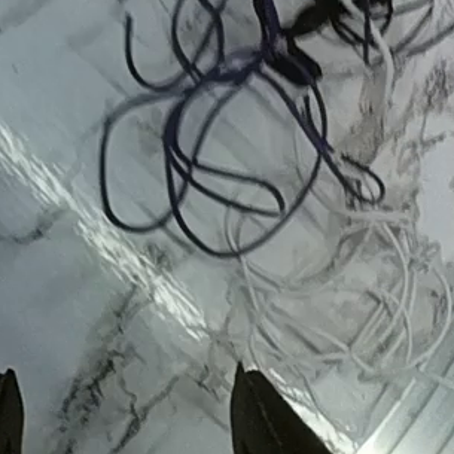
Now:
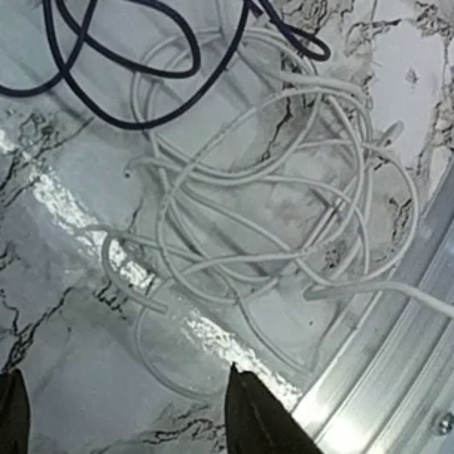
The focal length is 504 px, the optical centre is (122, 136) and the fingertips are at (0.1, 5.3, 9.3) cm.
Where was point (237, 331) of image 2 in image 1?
[304, 406]
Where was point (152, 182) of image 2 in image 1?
[242, 295]
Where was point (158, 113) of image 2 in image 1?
[247, 239]
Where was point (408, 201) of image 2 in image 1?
[445, 296]
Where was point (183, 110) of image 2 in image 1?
[268, 238]
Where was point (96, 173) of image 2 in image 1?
[197, 289]
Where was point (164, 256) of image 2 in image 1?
[252, 352]
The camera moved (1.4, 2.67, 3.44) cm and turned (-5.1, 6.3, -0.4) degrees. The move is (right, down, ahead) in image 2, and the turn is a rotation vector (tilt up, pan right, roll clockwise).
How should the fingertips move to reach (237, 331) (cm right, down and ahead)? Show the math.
In image 1: (304, 406)
Lens distortion: too large to triangulate
Depth ≈ 13.8 cm
Right of the camera ≈ 3.4 cm
Down from the camera ≈ 5.7 cm
Offset = (right, down, depth) − fingertips = (3.4, 5.7, 13.8) − (0.1, 5.3, 9.3) = (3.3, 0.4, 4.5) cm
Between the fingers? no
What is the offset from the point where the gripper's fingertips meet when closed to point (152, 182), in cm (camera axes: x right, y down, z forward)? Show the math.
In image 1: (242, 295)
Lens distortion: too large to triangulate
Depth ≈ 13.7 cm
Right of the camera = (x − centre x) × depth / focal length = (152 − 122) × 13.7 / 504 = 0.8 cm
Down from the camera = (y − centre y) × depth / focal length = (182 − 136) × 13.7 / 504 = 1.3 cm
Offset = (right, down, depth) − fingertips = (0.8, 1.3, 13.7) − (0.1, 5.3, 9.3) = (0.7, -4.0, 4.4) cm
Between the fingers? no
